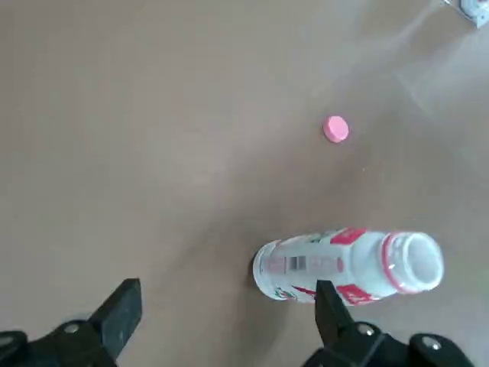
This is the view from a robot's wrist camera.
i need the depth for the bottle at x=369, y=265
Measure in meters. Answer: 0.209
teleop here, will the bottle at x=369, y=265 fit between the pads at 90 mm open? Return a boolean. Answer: True
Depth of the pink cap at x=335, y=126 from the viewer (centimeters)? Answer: 45.3
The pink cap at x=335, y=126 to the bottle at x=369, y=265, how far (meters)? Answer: 0.290
